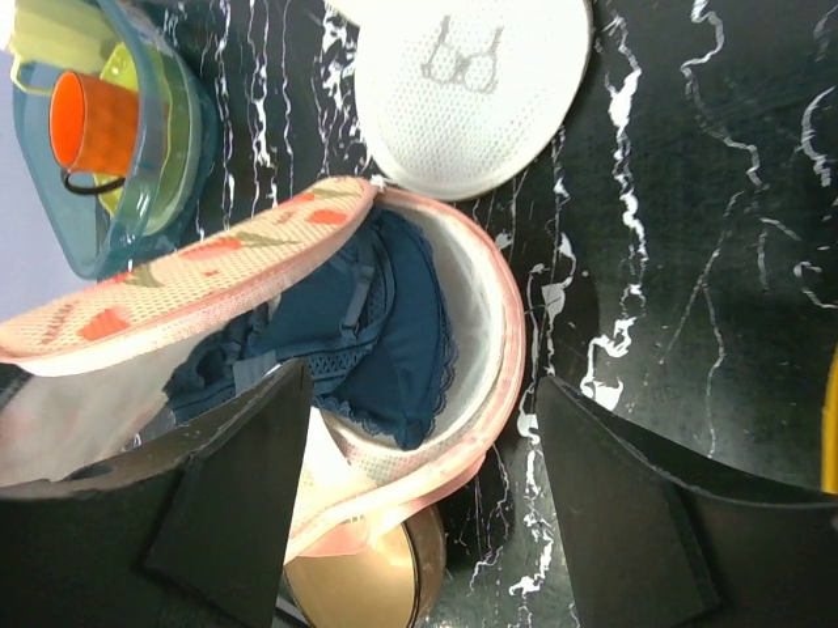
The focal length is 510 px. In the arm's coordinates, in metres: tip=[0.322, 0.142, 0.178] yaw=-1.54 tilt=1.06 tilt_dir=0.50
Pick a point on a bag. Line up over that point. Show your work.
Bag: at (106, 346)
Spot straight below the gripper: (612, 358)
Gap right in the image ≈ -0.110 m
Gap up in the image ≈ 0.011 m
Image right, in the arm's axes = (cos(yaw), sin(yaw)) = (cos(-1.54), sin(-1.54)) = (0.031, -1.000)
Image up, in the arm's axes = (-sin(yaw), cos(yaw)) = (1.000, 0.031)
Move = gap right · image right + gap up · image up = -0.110 · (0.031, -1.000) + 0.011 · (1.000, 0.031) = (0.008, 0.110) m
New position = tip + move = (0.322, 0.142) + (0.008, 0.110) = (0.330, 0.252) m
Length of the move = √(0.008² + 0.110²) = 0.110 m
Lined up before the move (within 0.02 m)? 0.110 ≥ 0.02, so no
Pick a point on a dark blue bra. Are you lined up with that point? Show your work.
Dark blue bra: at (364, 317)
Spot straight below the gripper: (612, 358)
Gap right in the image ≈ -0.102 m
Gap up in the image ≈ 0.023 m
Image right, in the arm's axes = (cos(yaw), sin(yaw)) = (cos(-1.54), sin(-1.54)) = (0.031, -1.000)
Image up, in the arm's axes = (-sin(yaw), cos(yaw)) = (1.000, 0.031)
Move = gap right · image right + gap up · image up = -0.102 · (0.031, -1.000) + 0.023 · (1.000, 0.031) = (0.020, 0.103) m
New position = tip + move = (0.322, 0.142) + (0.020, 0.103) = (0.342, 0.245) m
Length of the move = √(0.020² + 0.103²) = 0.105 m
Lined up (within 0.02 m)? 0.105 ≥ 0.02, so no
